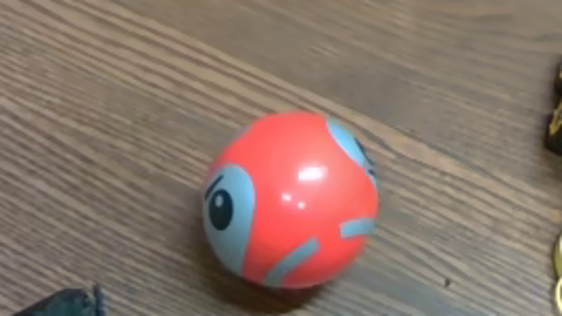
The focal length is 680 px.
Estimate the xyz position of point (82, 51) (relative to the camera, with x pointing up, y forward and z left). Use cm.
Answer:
(4.6, 31.1, 8.2)

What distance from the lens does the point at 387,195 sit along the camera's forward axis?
285 millimetres

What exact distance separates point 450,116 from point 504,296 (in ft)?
0.306

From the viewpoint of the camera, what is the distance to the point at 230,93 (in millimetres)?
308

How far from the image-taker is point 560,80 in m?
0.334

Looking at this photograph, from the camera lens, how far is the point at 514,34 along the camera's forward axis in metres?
0.362

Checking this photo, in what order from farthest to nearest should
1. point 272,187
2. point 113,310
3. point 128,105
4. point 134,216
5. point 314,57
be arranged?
point 314,57
point 128,105
point 134,216
point 113,310
point 272,187

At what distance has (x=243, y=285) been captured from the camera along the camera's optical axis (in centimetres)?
25.4

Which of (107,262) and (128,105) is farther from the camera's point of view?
(128,105)

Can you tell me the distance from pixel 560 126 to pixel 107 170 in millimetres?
194

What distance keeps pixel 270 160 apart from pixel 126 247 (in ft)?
0.231

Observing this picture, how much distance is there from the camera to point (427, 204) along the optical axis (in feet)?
0.934

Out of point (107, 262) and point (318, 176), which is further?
point (107, 262)

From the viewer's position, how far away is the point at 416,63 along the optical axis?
1.103 feet

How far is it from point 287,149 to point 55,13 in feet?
0.510

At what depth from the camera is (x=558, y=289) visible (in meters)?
0.264

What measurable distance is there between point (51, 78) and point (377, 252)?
5.88 inches

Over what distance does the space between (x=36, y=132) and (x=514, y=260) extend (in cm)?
19.3

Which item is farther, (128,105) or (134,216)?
(128,105)

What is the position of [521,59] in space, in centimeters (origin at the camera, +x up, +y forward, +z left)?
(5.3, 35.0, -13.0)

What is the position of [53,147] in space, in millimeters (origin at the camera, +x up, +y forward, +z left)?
(5, 280, 82)

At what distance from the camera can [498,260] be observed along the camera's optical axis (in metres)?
0.272

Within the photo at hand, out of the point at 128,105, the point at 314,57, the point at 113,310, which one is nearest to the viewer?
the point at 113,310
